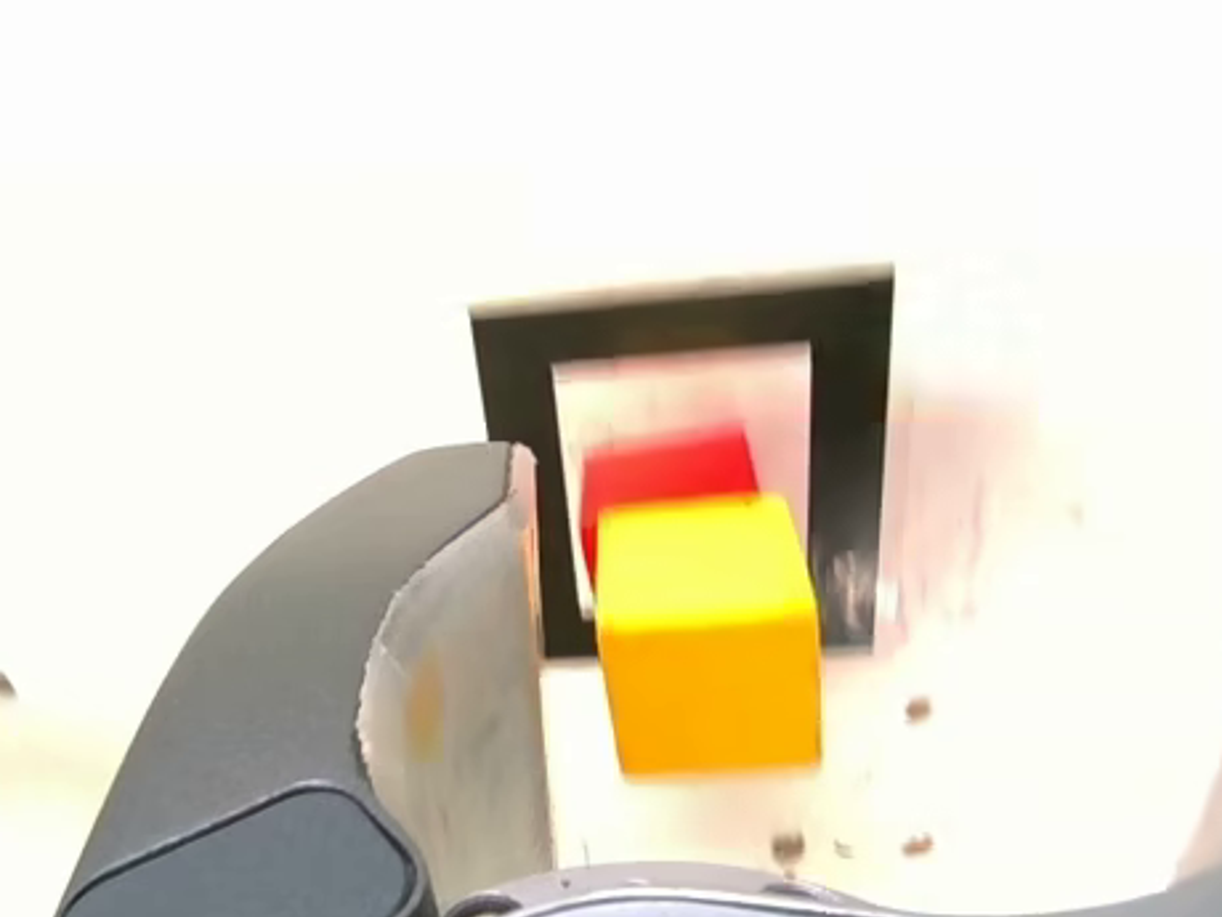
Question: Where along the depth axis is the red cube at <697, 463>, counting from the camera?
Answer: about 24.9cm

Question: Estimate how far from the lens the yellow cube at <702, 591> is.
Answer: about 20.1cm

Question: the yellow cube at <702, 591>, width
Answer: about 4.1cm

